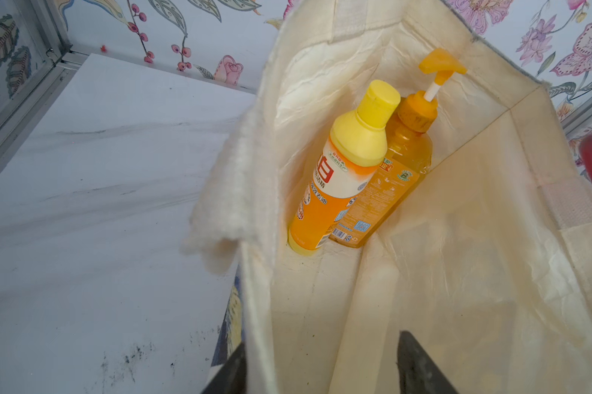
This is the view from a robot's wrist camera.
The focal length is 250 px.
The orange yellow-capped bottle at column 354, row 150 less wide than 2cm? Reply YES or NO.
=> NO
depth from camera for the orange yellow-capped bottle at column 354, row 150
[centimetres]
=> It's about 20.8cm away.
